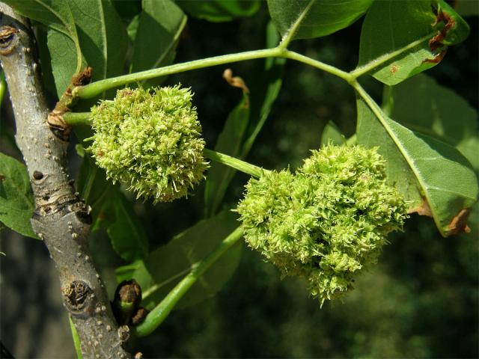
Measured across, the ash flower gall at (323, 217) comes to 0.026 m.
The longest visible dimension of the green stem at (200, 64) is 0.046 m.
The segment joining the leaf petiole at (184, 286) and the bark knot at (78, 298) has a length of 0.019 m.
